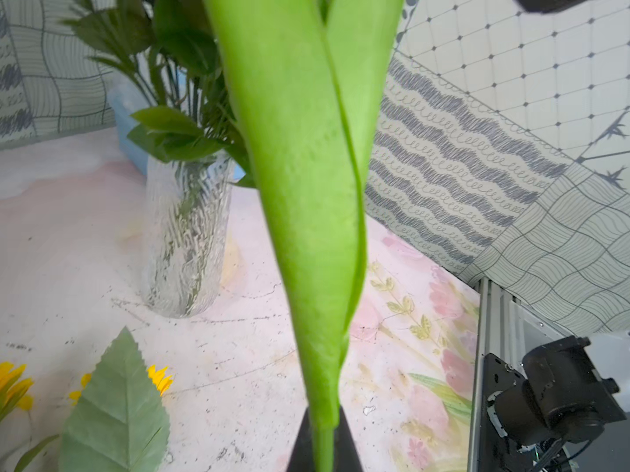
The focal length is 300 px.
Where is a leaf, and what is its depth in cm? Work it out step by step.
Location: (115, 435)
Edge pixels: (78, 402), (165, 449)
Size in the image = √((165 − 78)² + (449 − 402)²) = 99 px
Actual size ≈ 7.4 cm
Distance from the camera = focal length × actual size ÷ size in the image = 300 × 7.4 ÷ 99 = 22.4 cm
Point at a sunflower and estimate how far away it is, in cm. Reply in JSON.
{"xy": [161, 380], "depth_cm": 26.6}
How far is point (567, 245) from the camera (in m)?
0.555
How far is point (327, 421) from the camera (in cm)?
6.7
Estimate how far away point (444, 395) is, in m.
0.411
